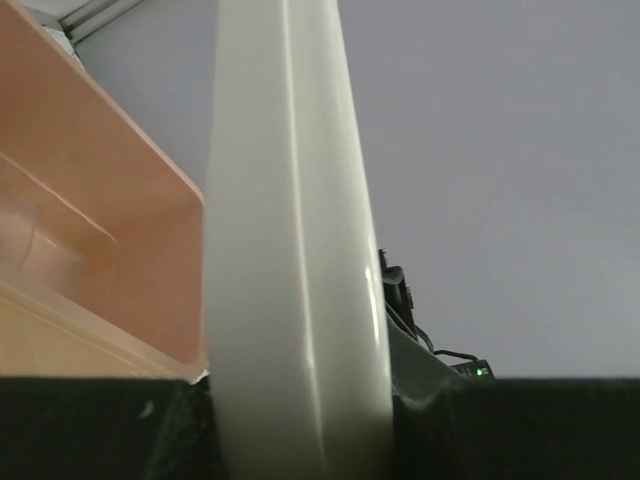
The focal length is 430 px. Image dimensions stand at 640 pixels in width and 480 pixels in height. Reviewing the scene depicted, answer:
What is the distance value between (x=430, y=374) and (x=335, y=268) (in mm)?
32

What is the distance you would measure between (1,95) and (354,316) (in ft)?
1.313

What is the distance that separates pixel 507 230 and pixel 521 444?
0.714 m

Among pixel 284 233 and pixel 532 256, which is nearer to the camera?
pixel 284 233

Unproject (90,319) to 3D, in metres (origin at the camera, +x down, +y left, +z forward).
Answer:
(0.045, 0.130, 0.250)

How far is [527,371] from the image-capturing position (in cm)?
73.9

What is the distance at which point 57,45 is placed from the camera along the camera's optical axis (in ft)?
1.095

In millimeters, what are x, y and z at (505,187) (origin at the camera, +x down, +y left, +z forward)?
(-83, -295, 664)

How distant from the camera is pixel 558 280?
69.1 centimetres

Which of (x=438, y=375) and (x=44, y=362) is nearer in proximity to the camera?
(x=438, y=375)

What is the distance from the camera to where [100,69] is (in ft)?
2.268

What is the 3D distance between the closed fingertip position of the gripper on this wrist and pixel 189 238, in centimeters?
30.6

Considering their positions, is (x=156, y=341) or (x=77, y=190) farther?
(x=77, y=190)

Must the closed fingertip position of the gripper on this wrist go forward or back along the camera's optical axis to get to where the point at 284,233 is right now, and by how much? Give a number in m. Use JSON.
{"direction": "back", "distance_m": 0.085}

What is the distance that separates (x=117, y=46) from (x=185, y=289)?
49.7 centimetres

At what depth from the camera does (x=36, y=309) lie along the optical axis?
0.230 m

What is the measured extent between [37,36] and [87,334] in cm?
22.5

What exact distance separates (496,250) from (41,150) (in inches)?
24.43

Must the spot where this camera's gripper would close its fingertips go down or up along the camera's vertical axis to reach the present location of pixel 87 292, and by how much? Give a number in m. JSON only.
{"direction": "down", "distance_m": 0.032}

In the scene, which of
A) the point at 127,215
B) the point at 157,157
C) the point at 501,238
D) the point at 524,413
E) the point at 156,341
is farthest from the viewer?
the point at 501,238

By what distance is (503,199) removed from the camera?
0.669 m

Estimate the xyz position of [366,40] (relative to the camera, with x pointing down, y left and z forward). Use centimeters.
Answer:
(-29.7, -7.0, 63.8)

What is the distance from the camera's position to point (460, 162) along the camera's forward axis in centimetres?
66.4

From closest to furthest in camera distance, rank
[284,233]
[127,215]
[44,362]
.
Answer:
[284,233] → [44,362] → [127,215]

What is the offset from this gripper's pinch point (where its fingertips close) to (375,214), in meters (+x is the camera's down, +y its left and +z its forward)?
(-0.062, -0.084, 0.553)

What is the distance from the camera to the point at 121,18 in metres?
0.671

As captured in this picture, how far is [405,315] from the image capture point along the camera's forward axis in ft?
1.049
